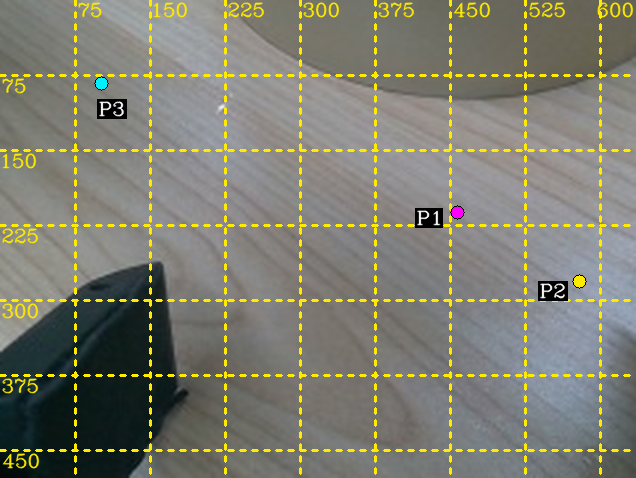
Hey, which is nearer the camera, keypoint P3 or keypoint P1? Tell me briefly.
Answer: Keypoint P1, it seems.
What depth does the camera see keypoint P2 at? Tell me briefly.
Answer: Somewhere near 10.3 cm.
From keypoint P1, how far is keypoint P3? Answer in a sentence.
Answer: It comes to 8.7 cm.
